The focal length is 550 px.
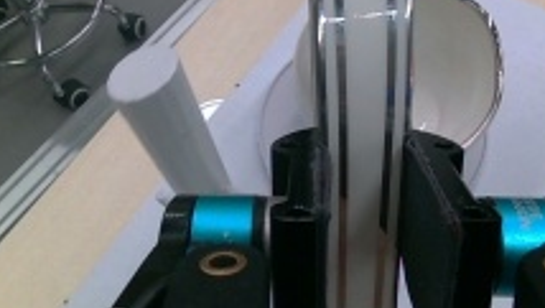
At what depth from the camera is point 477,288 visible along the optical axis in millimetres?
75

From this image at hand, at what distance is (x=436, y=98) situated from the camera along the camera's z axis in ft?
1.279

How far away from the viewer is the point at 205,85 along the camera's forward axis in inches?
18.71

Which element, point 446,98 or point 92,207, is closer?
point 446,98

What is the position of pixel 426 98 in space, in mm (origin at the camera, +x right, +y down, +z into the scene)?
(112, -41, 394)

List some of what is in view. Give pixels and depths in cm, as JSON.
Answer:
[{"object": "white key fob", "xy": [355, 151], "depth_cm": 9.2}]

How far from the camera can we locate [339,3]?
0.088 meters

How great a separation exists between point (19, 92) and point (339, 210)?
4.263 ft

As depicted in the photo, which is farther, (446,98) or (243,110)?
(243,110)

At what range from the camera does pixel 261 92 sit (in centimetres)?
44.8

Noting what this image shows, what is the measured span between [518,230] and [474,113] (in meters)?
0.298

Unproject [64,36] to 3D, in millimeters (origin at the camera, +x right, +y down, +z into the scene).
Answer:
(-465, -265, 1269)

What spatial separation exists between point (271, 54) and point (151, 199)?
0.157 meters

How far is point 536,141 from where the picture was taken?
39.9 centimetres

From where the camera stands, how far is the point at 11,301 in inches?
16.07

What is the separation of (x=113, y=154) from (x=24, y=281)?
0.376 ft

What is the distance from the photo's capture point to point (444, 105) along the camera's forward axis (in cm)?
38.6

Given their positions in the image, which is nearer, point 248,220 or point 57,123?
point 248,220
